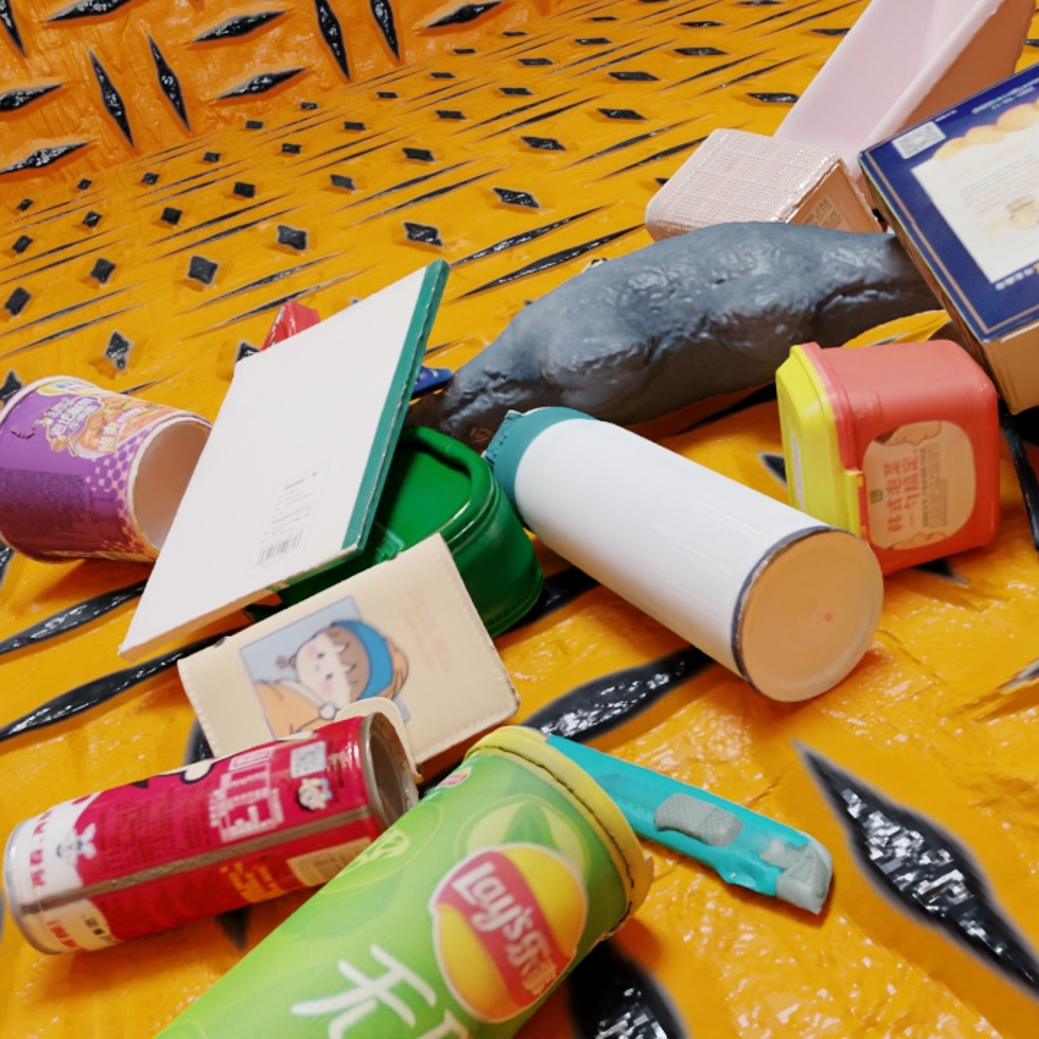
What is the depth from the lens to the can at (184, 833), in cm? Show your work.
Edge pixels: (6, 898), (415, 778)
Real span parallel to the image plane ≈ 15.0 cm
Span in pixels = √((415 − 6)² + (898 − 778)²) = 426 px
Focal length ≈ 1320 px
Distance from the camera = focal length × real span ÷ span in pixels = 1320 × 15.0 ÷ 426 = 46.5 cm
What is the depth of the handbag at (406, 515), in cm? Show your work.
Edge pixels: (278, 593), (542, 591)
Real span parallel to the image plane ≈ 12.0 cm
Span in pixels = √((542 − 278)² + (593 − 591)²) = 264 px
Distance from the camera = focal length × real span ÷ span in pixels = 1320 × 12.0 ÷ 264 = 60.0 cm
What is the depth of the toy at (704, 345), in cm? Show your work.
Edge pixels: (407, 420), (912, 263)
Real span parallel to the image plane ≈ 28.0 cm
Span in pixels = √((912 − 407)² + (420 − 263)²) = 529 px
Distance from the camera = focal length × real span ÷ span in pixels = 1320 × 28.0 ÷ 529 = 69.9 cm
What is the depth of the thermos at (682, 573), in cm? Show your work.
Edge pixels: (505, 414), (864, 655)
Real span parallel to the image plane ≈ 18.4 cm
Span in pixels = √((864 − 505)² + (655 − 414)²) = 432 px
Distance from the camera = focal length × real span ÷ span in pixels = 1320 × 18.4 ÷ 432 = 56.2 cm
